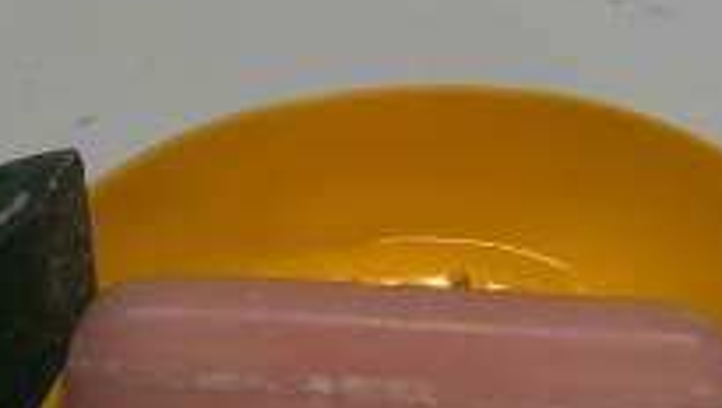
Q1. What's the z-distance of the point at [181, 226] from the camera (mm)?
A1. 131 millimetres.

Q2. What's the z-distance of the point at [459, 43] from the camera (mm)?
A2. 207 millimetres.

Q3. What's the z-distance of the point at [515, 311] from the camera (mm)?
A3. 79 millimetres.

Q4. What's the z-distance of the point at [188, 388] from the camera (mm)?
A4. 75 millimetres.

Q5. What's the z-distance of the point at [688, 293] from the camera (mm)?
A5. 139 millimetres.

